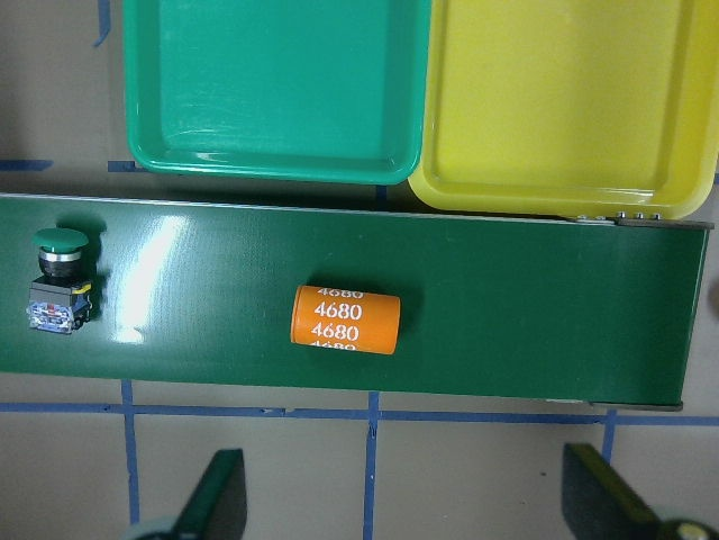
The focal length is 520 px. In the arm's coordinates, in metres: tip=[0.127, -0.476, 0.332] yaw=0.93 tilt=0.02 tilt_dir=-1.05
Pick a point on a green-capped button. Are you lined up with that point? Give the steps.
Green-capped button: pixel (56, 241)
Where the gripper would land: (381, 303)
Gap right in the picture ≈ -0.252 m
Gap up in the picture ≈ 0.052 m
Picture right, in the arm's axes = (cos(yaw), sin(yaw)) = (cos(0.93), sin(0.93)) = (0.598, 0.802)
Picture up, in the arm's axes = (-sin(yaw), cos(yaw)) = (-0.802, 0.598)
Move = gap right × picture right + gap up × picture up = -0.252 × (0.598, 0.802) + 0.052 × (-0.802, 0.598) = (-0.192, -0.171) m
Goal = tip + move = (0.127, -0.476) + (-0.192, -0.171) = (-0.065, -0.647) m
Distance to move = √((-0.192)² + (-0.171)²) = 0.257 m
Lined up (within 0.02 m)? 0.257 ≥ 0.02, so no
